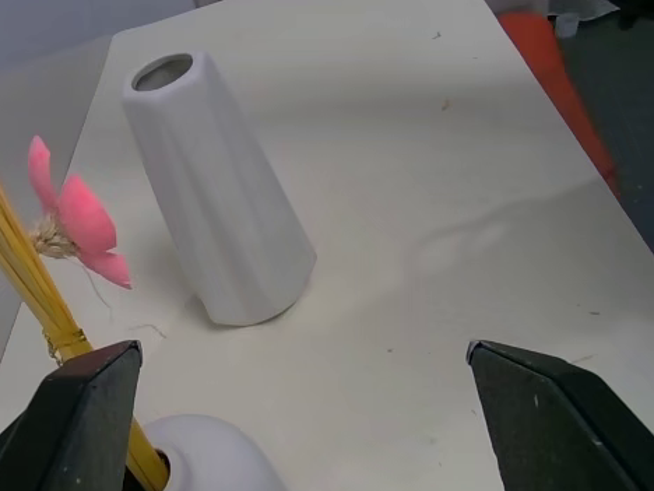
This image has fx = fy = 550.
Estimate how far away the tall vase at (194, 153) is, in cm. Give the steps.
Actual span ≈ 14.4 cm
Edge pixels: (149, 65), (276, 314)
Span in the image = √((276 − 149)² + (314 − 65)²) = 280 px
Distance = focal length × actual span ÷ span in the image = 550 × 14.4 ÷ 280 = 28.3 cm
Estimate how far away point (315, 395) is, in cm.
27.9
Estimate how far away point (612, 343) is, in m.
0.249
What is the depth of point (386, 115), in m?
0.404
